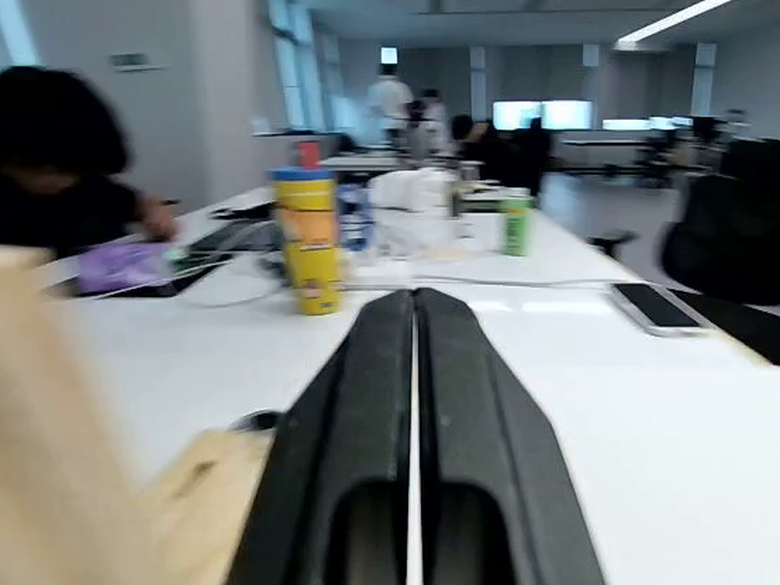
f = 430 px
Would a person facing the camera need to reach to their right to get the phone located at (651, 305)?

no

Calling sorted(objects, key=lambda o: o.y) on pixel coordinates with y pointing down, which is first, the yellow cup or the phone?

the yellow cup

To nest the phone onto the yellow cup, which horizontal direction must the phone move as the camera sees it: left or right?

left

